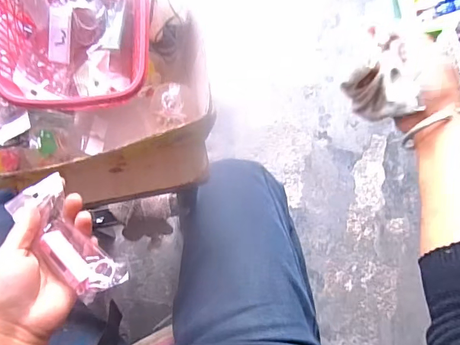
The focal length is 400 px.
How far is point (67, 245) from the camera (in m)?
0.355
